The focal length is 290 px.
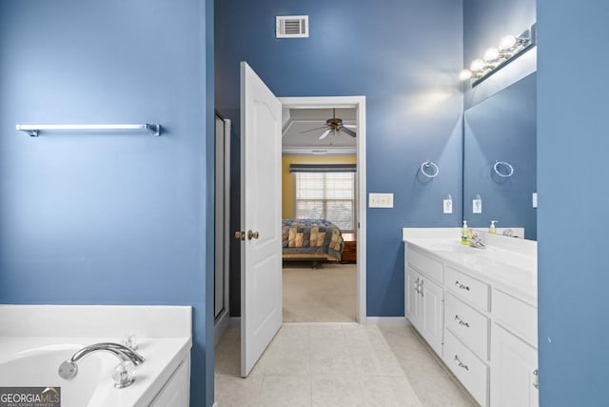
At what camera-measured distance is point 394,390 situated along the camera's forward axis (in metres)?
1.78

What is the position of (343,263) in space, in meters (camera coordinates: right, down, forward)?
(0.72, 1.12, 5.35)

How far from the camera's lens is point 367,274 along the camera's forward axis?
2738 mm

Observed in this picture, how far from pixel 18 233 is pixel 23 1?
1.09 metres

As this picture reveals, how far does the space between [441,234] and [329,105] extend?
162 cm

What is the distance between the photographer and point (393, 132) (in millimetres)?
2727

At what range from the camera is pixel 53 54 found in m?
1.36

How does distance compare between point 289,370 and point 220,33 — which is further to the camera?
point 220,33

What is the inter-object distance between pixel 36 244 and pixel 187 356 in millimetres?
893

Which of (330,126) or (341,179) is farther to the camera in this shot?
(341,179)

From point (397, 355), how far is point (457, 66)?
2604 mm

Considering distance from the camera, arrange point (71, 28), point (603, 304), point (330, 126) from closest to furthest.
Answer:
point (603, 304), point (71, 28), point (330, 126)

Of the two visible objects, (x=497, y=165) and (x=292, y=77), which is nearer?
(x=497, y=165)

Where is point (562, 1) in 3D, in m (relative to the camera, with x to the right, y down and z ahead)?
(0.51, -0.40, 0.57)

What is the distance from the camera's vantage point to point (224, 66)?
8.96 feet

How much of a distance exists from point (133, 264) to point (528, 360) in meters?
1.79

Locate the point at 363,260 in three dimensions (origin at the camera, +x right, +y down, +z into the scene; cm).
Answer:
(56, 54, 272)

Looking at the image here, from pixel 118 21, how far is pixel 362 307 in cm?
270

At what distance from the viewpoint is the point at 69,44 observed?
53.6 inches

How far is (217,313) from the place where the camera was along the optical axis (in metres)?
2.49

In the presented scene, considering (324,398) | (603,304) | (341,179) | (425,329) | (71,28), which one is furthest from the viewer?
(341,179)

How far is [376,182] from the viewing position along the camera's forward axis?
2729 millimetres

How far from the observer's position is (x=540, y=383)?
633 mm
